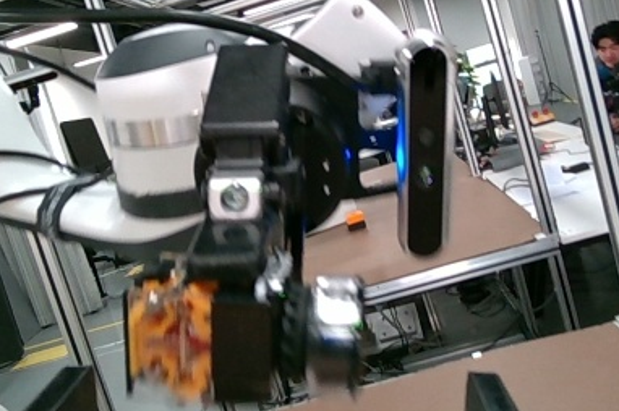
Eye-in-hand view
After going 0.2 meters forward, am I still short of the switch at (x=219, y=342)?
no
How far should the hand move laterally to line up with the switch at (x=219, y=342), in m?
Close to 0.029 meters left.
